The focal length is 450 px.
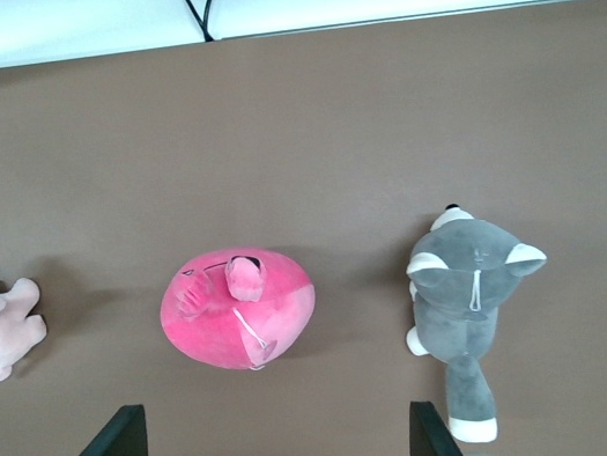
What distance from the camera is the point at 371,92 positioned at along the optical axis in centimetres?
63.0

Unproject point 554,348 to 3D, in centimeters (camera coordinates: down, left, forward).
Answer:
(16.5, -34.3, 59.7)

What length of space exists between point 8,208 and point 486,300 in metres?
0.674

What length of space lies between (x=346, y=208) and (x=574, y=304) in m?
0.336

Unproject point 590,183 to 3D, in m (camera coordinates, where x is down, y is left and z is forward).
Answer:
(-0.060, -0.388, 0.600)

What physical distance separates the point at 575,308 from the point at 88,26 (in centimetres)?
79.9

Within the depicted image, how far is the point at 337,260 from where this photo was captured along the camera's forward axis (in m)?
0.627

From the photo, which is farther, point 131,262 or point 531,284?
point 131,262

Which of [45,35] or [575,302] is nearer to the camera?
[575,302]

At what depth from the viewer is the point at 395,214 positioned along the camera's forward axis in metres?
0.622

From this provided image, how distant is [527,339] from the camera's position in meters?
0.600

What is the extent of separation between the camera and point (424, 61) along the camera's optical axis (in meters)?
0.625

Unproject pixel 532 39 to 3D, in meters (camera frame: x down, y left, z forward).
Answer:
(-0.256, -0.312, 0.614)

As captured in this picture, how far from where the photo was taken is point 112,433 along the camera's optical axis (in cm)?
12.5

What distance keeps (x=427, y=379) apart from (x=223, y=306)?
1.032 ft

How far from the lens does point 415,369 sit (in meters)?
0.612

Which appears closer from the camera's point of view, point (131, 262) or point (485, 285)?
point (485, 285)

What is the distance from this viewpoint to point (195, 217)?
25.38 inches

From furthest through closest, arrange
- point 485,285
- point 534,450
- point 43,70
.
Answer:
1. point 43,70
2. point 534,450
3. point 485,285

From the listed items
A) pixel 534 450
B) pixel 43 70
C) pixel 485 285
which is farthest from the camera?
pixel 43 70

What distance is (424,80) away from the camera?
0.624 meters

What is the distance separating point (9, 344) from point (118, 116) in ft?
1.154

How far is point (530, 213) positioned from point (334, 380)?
35.4cm
